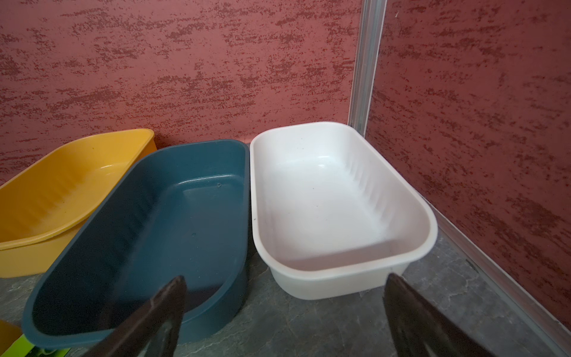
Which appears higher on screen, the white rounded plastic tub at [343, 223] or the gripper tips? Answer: the white rounded plastic tub at [343, 223]
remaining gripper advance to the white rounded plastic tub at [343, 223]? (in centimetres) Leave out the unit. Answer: 13.8
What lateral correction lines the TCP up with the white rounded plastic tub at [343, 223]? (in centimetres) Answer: right: 8.1
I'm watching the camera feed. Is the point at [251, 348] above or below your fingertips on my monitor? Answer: below
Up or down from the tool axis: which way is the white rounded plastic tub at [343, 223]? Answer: down
